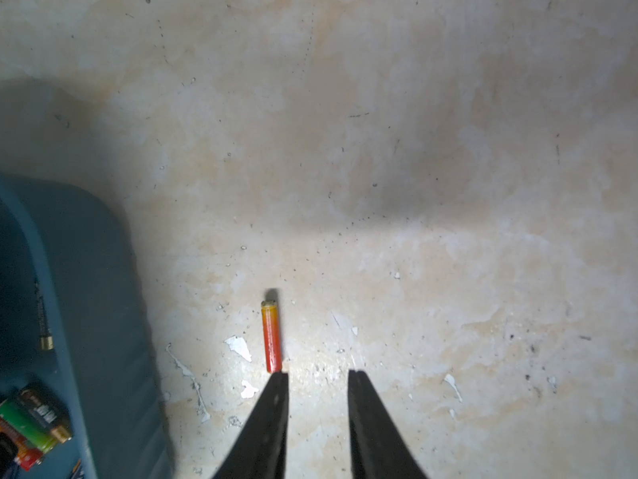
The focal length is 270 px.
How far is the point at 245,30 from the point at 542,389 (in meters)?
0.29

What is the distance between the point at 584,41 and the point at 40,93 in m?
0.34

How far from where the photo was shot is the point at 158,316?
174 millimetres

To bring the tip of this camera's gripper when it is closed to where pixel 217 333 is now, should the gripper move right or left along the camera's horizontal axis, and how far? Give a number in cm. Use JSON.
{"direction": "left", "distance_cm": 6.3}

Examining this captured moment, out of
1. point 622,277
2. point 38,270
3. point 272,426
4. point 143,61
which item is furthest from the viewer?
point 622,277

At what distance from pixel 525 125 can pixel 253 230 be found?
0.18m

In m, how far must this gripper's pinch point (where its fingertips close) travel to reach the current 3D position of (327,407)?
0.10

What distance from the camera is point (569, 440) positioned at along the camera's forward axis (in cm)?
19.0

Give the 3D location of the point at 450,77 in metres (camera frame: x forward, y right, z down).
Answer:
(0.166, 0.079, -0.092)

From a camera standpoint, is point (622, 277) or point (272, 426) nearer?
point (272, 426)

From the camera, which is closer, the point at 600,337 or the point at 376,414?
the point at 376,414

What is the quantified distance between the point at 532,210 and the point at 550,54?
87mm

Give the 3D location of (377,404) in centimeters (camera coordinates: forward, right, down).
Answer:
(7.7, 1.6, 4.3)

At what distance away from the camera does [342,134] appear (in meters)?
0.17

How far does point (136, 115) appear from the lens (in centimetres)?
16.2

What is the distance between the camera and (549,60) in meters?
0.17

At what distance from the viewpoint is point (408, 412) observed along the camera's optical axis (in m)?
0.18

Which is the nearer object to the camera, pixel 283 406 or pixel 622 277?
pixel 283 406

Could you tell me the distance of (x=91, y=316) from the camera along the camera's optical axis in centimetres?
12.3

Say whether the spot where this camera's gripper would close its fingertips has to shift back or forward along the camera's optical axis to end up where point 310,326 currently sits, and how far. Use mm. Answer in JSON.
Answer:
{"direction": "forward", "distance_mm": 81}

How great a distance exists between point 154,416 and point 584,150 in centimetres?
30.8

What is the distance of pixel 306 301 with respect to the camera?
0.17 meters

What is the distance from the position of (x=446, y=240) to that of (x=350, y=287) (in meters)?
0.07

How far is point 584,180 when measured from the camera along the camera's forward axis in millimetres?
174

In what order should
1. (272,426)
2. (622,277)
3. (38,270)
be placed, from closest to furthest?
(272,426) → (38,270) → (622,277)

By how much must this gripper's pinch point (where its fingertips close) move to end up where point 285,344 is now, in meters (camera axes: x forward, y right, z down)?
(0.082, -0.018, 0.015)

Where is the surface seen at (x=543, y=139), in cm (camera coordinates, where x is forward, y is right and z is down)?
(17.1, 13.7, -5.7)
